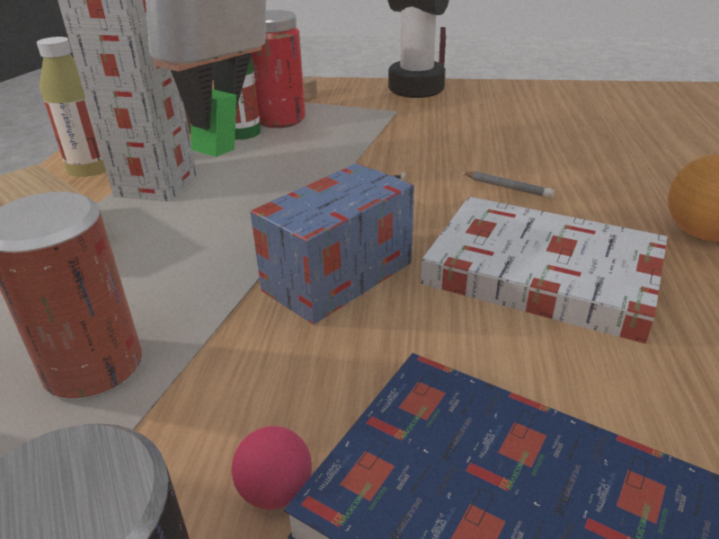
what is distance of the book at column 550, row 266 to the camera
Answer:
Around 0.469 m
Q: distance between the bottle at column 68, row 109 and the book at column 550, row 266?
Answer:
Around 0.515 m
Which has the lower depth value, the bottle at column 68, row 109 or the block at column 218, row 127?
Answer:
The block
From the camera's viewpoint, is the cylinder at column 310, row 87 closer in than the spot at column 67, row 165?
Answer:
Nope
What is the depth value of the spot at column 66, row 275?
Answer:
Around 0.341 m
